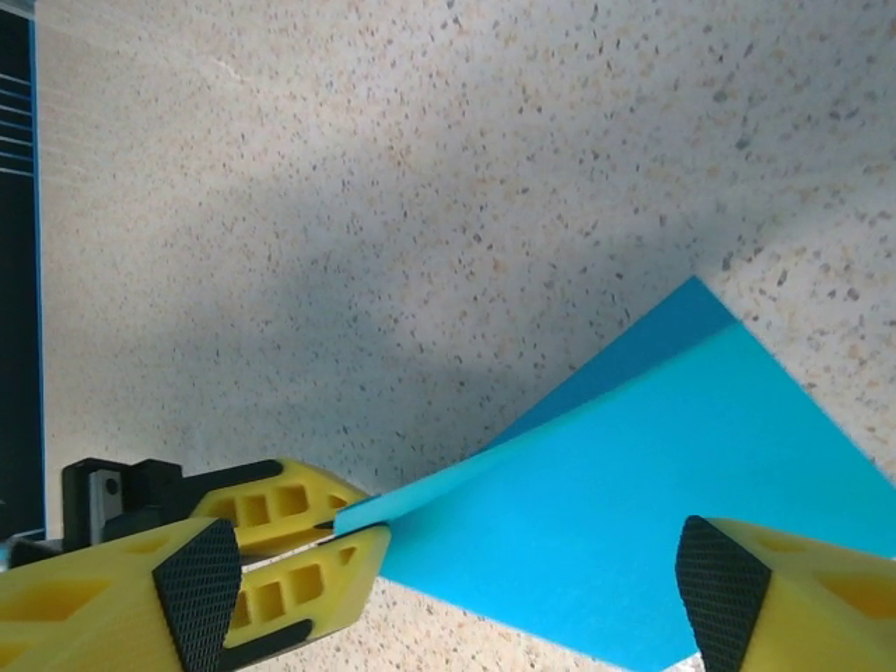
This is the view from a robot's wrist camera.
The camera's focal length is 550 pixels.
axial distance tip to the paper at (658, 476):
6.9 centimeters
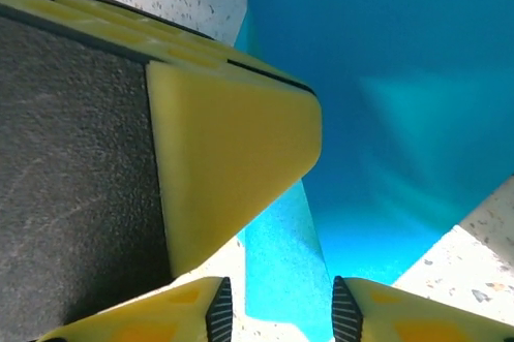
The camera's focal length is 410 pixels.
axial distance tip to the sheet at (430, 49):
3.1 centimeters
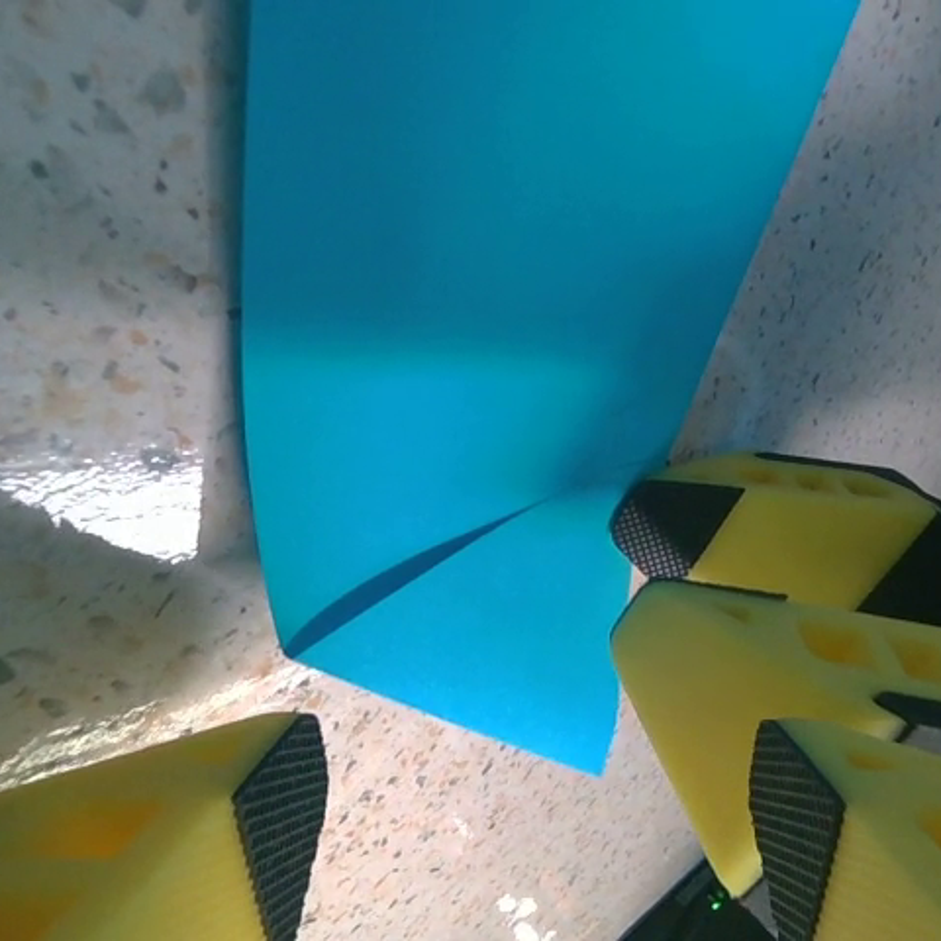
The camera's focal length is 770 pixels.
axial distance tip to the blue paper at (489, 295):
3.3 centimeters
